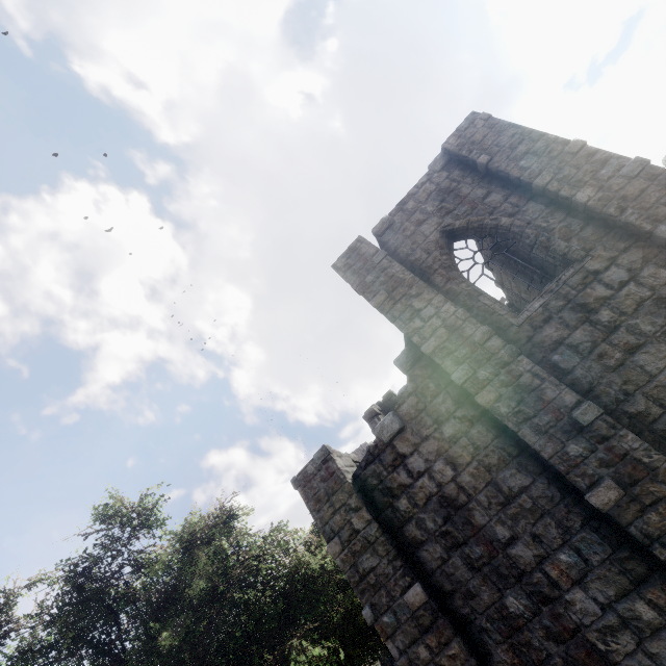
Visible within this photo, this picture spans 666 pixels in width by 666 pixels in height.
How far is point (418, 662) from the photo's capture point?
6.17 m

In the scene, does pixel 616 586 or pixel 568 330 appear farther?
pixel 568 330

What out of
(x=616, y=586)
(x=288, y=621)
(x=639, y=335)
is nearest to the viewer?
(x=616, y=586)

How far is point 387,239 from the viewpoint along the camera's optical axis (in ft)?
32.7

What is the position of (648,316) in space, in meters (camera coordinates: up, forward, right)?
(0.31, 6.32, 5.99)

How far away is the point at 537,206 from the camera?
8.06 m

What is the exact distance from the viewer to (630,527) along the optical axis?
17.5 feet

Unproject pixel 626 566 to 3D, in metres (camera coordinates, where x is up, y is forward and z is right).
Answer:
(-3.82, 5.45, 4.81)

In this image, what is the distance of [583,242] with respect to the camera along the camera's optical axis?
730 cm

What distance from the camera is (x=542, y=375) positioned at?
6.55m

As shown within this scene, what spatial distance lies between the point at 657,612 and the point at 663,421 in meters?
2.93

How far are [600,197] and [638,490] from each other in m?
5.79

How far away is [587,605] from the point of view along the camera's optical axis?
554 cm

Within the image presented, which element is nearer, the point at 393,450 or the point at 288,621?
the point at 393,450

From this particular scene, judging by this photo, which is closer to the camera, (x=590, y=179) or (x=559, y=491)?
(x=559, y=491)

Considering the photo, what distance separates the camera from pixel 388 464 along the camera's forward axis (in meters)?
7.80

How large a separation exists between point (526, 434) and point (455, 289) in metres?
3.68

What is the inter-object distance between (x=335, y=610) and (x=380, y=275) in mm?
14682

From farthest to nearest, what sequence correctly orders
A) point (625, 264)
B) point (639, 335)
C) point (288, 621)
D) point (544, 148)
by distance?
point (288, 621), point (544, 148), point (625, 264), point (639, 335)

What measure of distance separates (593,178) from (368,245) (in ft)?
17.6

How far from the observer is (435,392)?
779cm

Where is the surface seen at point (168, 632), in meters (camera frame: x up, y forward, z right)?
(-7.17, 7.98, -3.95)

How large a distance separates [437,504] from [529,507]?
170 centimetres
